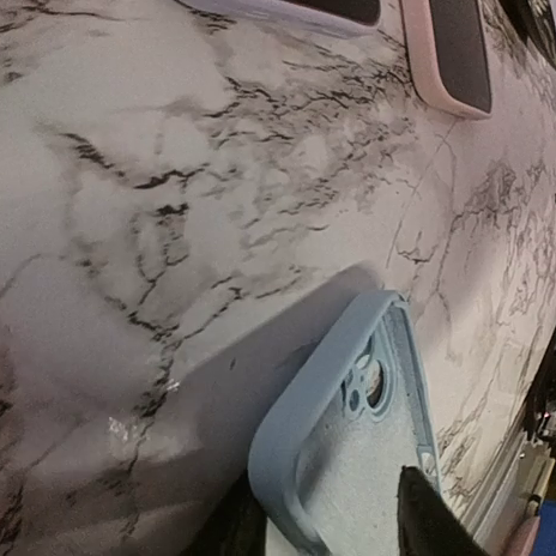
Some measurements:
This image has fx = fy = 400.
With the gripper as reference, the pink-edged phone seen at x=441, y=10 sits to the right.
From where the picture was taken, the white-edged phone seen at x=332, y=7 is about eighty-nine millimetres away.
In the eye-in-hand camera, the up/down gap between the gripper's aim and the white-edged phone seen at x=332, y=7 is one hundred thirteen millimetres up.
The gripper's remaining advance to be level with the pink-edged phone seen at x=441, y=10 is one hundred thirteen millimetres.
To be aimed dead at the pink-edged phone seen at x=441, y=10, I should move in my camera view up.
